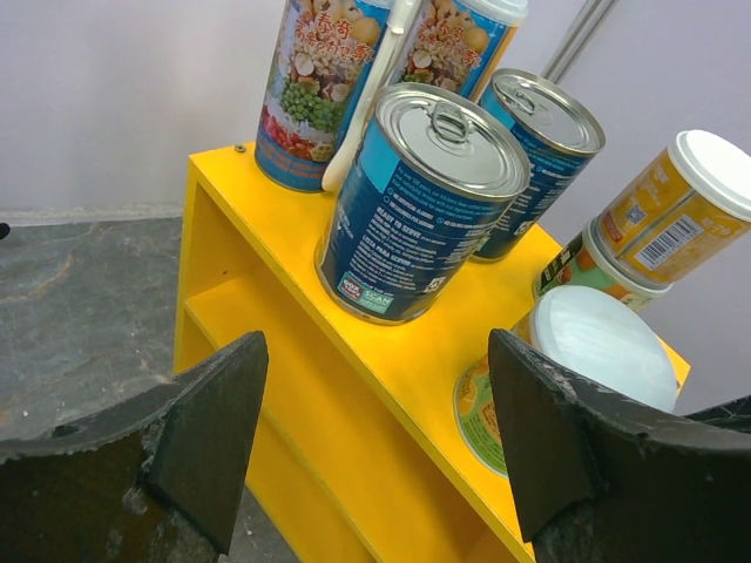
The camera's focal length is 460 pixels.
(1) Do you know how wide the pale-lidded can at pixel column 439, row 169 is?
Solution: Approx. 7.6 centimetres.
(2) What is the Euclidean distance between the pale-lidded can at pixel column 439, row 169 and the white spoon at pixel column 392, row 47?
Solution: Approx. 9.1 centimetres.
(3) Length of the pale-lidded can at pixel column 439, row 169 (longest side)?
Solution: Approx. 13.5 centimetres.
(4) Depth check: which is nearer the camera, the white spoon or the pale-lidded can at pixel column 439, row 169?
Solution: The pale-lidded can.
